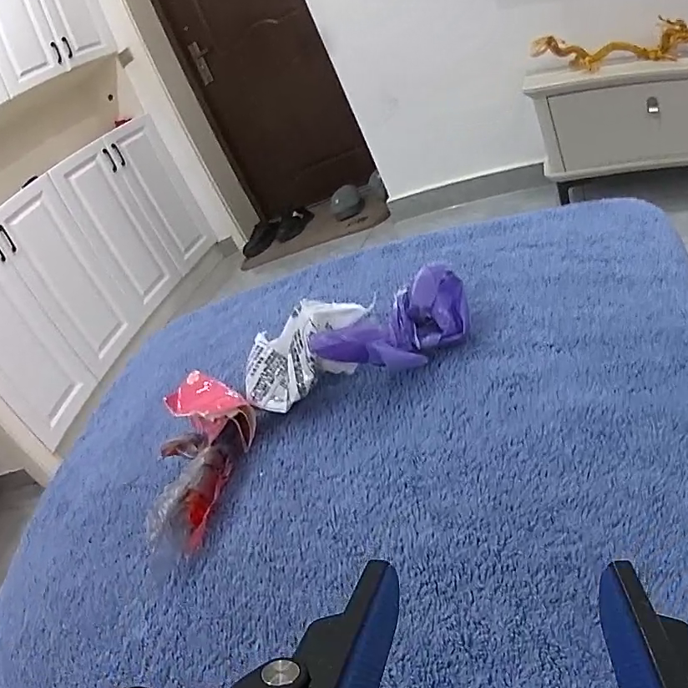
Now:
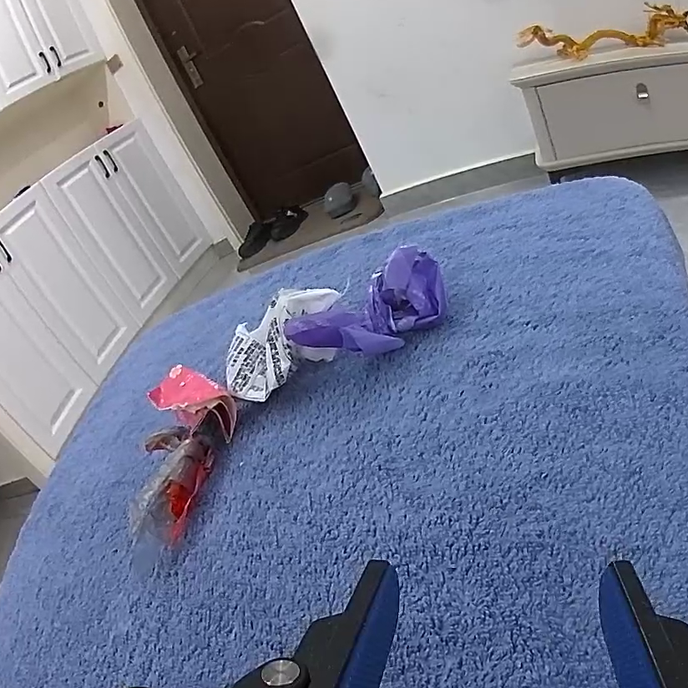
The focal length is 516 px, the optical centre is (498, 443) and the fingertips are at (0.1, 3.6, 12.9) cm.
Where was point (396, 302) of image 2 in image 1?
[421, 319]
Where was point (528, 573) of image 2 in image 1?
[555, 594]
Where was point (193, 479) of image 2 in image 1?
[212, 488]
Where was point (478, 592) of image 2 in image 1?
[506, 611]
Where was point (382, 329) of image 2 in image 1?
[407, 346]
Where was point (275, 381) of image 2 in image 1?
[298, 393]
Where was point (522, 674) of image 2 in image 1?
out of view
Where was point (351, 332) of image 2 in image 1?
[376, 348]
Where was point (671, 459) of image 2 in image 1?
out of view
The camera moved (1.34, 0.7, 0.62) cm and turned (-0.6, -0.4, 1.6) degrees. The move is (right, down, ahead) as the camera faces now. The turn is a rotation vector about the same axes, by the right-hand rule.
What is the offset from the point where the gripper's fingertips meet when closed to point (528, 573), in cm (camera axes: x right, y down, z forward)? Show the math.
Same point in image 1: (555, 594)
Lens distortion: small
Without the rotation = (555, 594) rotated by (0.6, 0.4, -1.6) degrees = (563, 587)
Parallax in x = 563 - 528 = 35 px
Pixels from centre = 563 - 498 = 65 px
Depth = (focal length * move right - pixels from centre * move ahead) / parallax = (516 * 1.34 - 65 * 0.62) / 35 = (691.44 - 40.3) / 35 = 651.14 / 35 = 18.6 cm
Right of the camera = (x - centre x) * depth / focal length = (528 - 498) * 18.6 / 516 = 1.1 cm
Down from the camera = (y - centre y) * depth / focal length = (573 - 443) * 18.6 / 516 = 4.7 cm
Offset = (right, down, depth) - fingertips = (1.1, 4.7, 18.6) - (0.1, 3.6, 12.9) = (1.0, 1.1, 5.7) cm
Between the fingers? no
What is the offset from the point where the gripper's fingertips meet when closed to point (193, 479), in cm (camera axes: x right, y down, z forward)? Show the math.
Same point in image 1: (212, 488)
Lens distortion: too large to triangulate
Depth by eye ≈ 25.7 cm
Right of the camera ≈ -17.5 cm
Down from the camera ≈ 2.1 cm
Offset = (right, down, depth) - fingertips = (-17.5, 2.1, 25.7) - (0.1, 3.6, 12.9) = (-17.6, -1.5, 12.8) cm
Between the fingers? no
